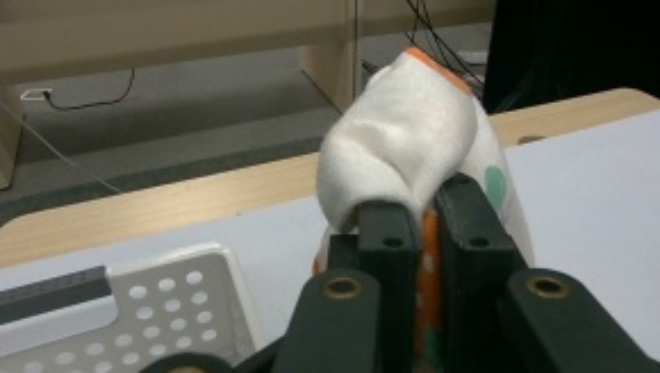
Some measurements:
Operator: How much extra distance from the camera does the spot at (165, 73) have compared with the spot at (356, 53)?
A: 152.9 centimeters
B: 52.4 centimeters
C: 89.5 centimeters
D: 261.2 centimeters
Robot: B
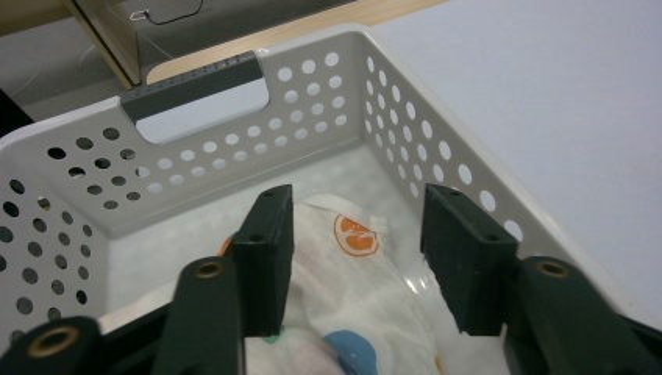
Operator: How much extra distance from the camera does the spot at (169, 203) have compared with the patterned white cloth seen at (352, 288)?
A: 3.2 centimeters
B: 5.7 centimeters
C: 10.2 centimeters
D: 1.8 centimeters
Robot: B
